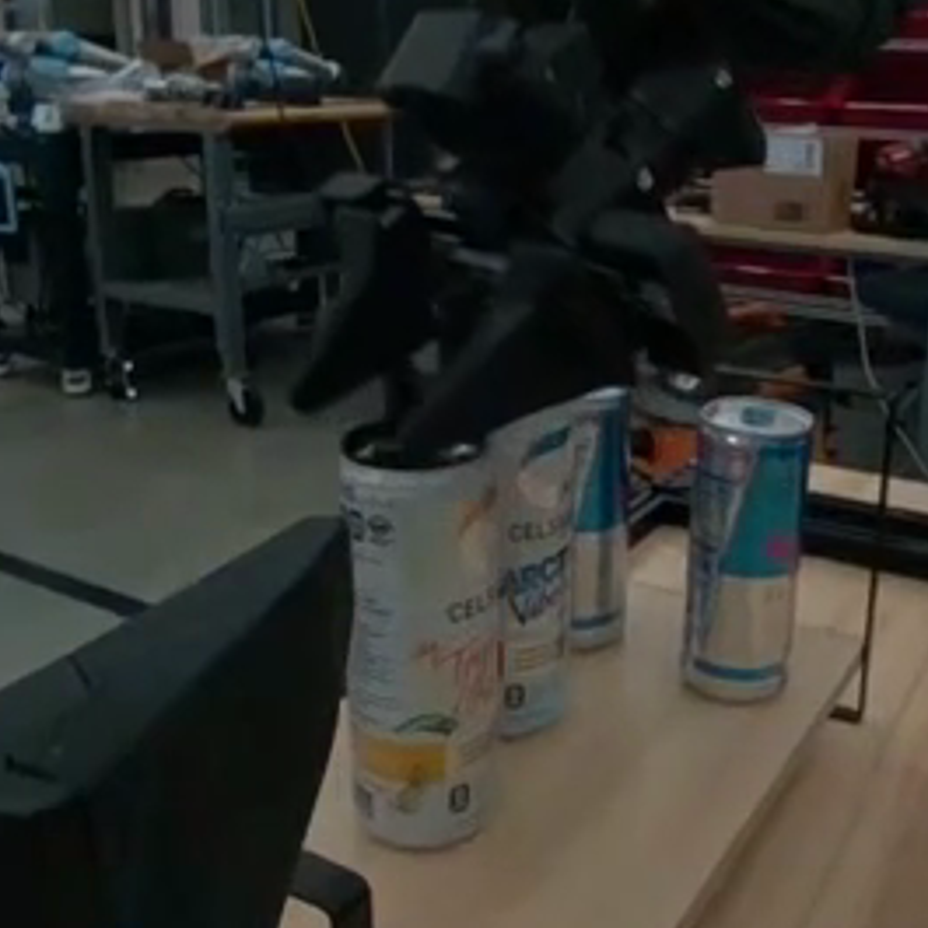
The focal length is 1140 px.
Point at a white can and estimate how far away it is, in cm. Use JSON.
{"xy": [418, 509], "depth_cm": 38.9}
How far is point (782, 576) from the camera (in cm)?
51.9
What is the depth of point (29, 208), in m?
3.722
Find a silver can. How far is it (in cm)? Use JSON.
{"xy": [597, 625], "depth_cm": 57.9}
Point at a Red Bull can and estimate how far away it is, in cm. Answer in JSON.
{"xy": [751, 464], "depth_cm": 50.0}
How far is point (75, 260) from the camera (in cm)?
378.3
